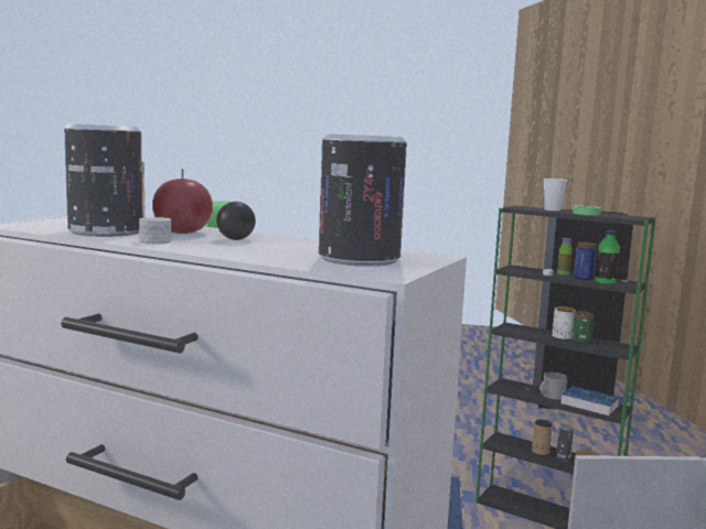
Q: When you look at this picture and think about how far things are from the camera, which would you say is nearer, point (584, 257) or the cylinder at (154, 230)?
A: The cylinder at (154, 230) is in front.
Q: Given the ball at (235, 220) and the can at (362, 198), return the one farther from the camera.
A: My answer is the ball.
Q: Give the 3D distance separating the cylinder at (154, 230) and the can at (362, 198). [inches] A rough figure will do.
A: Best guess: 8 inches.
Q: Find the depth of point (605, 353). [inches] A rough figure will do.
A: Somewhere near 94 inches.
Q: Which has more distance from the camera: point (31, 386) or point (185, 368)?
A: I think point (31, 386).
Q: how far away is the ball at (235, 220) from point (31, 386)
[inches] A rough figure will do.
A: It comes to 11 inches.
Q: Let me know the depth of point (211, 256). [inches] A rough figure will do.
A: About 24 inches from the camera.
